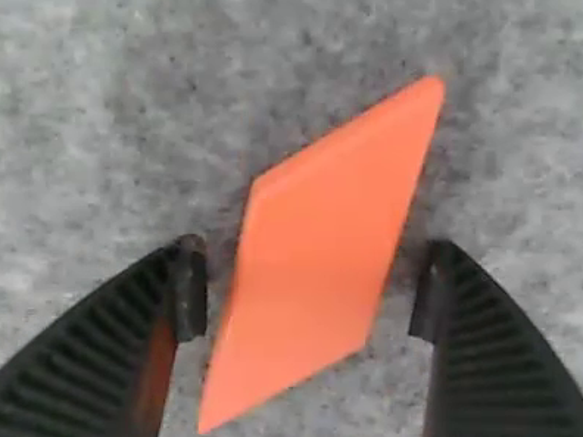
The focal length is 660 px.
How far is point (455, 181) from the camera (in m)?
0.117
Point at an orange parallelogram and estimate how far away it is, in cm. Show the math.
Location: (326, 211)
Edges: (242, 230), (387, 276)
Span in pixels = sqrt((387 - 242)^2 + (276 - 230)^2) = 152 px
Actual span ≈ 2.7 cm
Depth = focal length * actual span / span in pixels = 660 * 2.7 / 152 = 11.7 cm
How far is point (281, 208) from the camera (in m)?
0.111
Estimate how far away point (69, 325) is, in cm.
9.6
